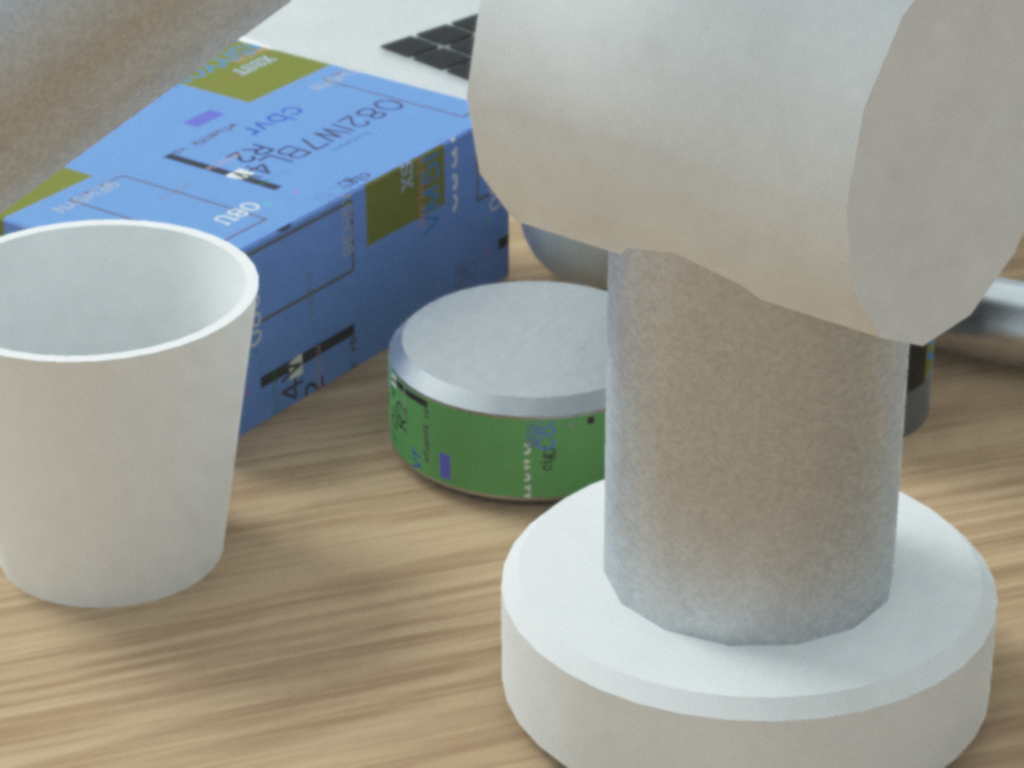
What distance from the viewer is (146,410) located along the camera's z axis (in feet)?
2.40

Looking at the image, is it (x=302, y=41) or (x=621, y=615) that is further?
(x=302, y=41)

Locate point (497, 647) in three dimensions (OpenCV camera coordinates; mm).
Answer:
(-4, 69, 750)

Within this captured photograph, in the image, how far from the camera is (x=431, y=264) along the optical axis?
914mm

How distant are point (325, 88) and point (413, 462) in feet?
0.56

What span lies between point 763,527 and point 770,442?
0.02 m

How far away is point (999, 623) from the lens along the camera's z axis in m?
0.76

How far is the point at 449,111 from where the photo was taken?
92.5 cm

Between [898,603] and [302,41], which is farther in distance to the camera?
[302,41]

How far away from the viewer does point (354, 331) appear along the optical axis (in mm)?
888

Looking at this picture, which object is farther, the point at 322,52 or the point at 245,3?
the point at 322,52

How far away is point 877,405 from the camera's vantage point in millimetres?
668

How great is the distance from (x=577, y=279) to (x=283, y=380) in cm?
11.7

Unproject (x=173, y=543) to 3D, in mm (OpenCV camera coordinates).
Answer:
(-91, 43, 764)

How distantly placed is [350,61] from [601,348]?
30.9cm

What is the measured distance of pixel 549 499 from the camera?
811 mm

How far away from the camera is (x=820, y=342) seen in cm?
65.0
